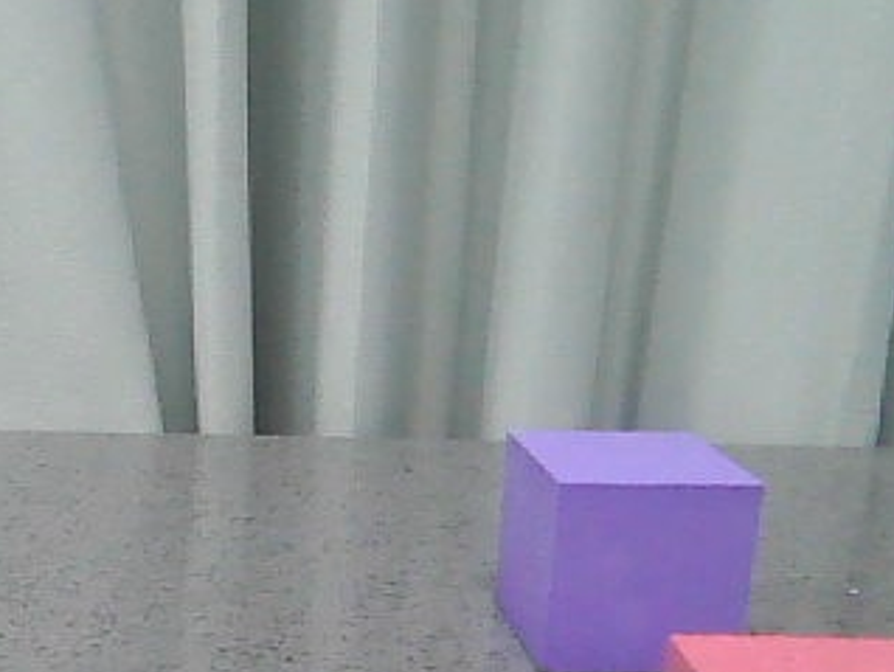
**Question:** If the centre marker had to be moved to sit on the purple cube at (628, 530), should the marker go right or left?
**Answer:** right

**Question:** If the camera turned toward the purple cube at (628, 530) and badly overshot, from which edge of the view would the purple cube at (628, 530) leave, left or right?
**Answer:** left

